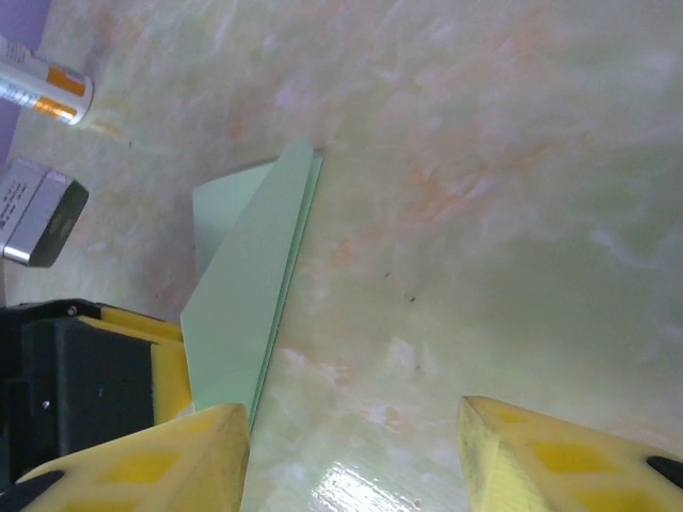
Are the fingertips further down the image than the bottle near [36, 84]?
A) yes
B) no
A
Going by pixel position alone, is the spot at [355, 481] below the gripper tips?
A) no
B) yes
B
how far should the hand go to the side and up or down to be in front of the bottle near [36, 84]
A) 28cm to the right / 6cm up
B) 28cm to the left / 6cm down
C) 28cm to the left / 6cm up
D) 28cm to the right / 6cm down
C
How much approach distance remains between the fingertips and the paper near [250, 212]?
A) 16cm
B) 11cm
A
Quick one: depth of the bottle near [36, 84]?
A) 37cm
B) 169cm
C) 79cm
A
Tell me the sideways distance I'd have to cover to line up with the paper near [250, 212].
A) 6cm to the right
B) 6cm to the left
B
